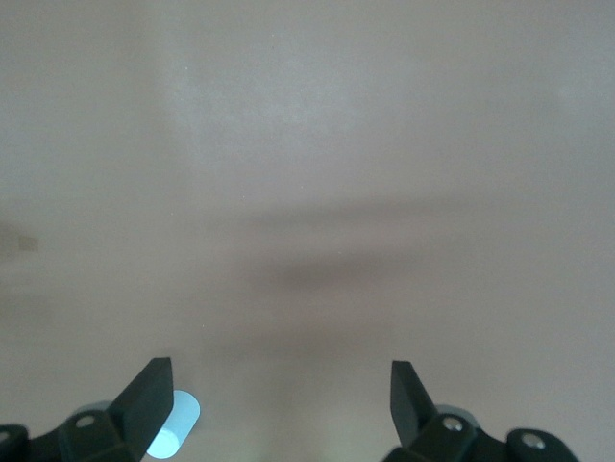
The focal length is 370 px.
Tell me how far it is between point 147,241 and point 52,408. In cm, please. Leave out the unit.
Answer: 36.1
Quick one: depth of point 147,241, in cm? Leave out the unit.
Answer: 58.1
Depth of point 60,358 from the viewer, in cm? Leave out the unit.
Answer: 62.6
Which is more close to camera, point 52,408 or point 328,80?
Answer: point 328,80
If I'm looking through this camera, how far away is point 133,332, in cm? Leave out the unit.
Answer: 61.6
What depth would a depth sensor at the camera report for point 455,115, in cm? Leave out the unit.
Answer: 53.9
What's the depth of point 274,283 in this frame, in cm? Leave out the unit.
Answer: 59.6
